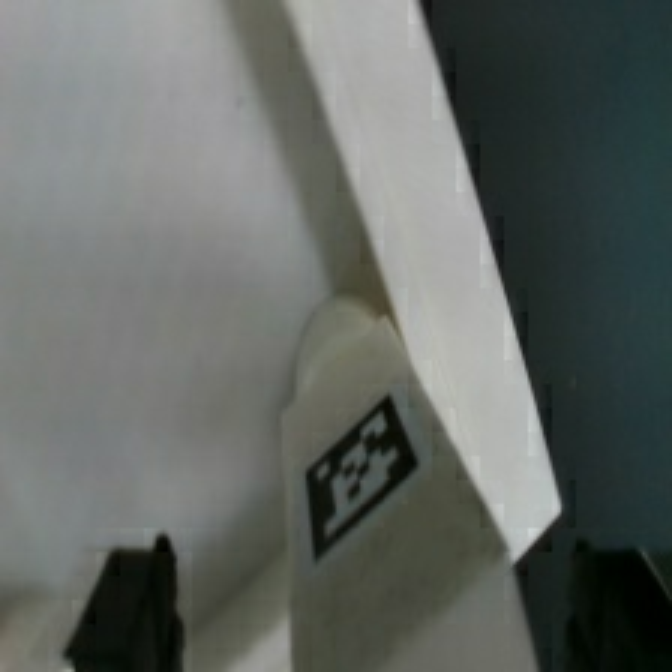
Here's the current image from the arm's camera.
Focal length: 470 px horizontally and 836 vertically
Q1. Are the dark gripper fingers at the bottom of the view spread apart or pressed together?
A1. They are spread apart.

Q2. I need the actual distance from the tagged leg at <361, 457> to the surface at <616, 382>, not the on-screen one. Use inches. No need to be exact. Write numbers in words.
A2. Five inches

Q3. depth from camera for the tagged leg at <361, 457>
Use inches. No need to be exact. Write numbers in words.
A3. Four inches

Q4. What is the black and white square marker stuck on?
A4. The pale leg-like piece

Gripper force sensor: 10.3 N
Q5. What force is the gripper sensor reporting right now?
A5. 10.3 N

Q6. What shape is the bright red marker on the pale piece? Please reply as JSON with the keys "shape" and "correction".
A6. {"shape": "four-sided, like a tilted square", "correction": "the marker is black and white, not bright red"}

